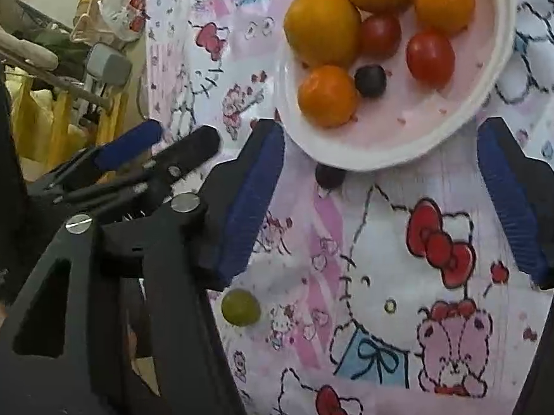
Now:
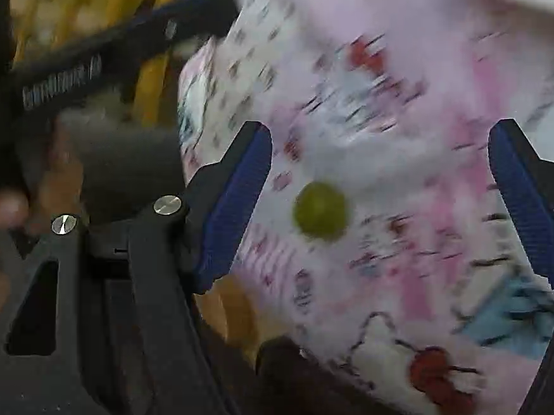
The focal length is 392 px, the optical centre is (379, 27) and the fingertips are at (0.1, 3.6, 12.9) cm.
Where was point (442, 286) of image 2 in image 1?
[321, 344]
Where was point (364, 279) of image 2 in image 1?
[275, 348]
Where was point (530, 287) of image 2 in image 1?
[369, 337]
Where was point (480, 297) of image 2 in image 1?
[344, 348]
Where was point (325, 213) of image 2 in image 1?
[244, 310]
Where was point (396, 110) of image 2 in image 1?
[276, 237]
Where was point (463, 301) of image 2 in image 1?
[335, 352]
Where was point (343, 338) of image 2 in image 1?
[272, 393]
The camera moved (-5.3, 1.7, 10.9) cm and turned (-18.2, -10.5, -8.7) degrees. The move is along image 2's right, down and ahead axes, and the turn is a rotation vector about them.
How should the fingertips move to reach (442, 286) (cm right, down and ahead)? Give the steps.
Match in image 1: (321, 344)
Lens distortion: too large to triangulate
Depth by eye: about 15.0 cm
Right of the camera: about 2.9 cm
Down from the camera: about 12.0 cm
From the fingertips = (right, down, depth) - fingertips = (2.9, 12.0, 15.0) - (0.1, 3.6, 12.9) = (2.8, 8.4, 2.1) cm
Is that point where the fingertips would close? no
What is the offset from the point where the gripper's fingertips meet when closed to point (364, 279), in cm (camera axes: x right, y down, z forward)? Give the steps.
Match in image 1: (275, 348)
Lens distortion: too large to triangulate
Depth by eye: about 17.0 cm
Right of the camera: about -0.8 cm
Down from the camera: about 12.9 cm
From the fingertips = (right, down, depth) - fingertips = (-0.8, 12.9, 17.0) - (0.1, 3.6, 12.9) = (-0.9, 9.3, 4.1) cm
Is that point where the fingertips would close? no
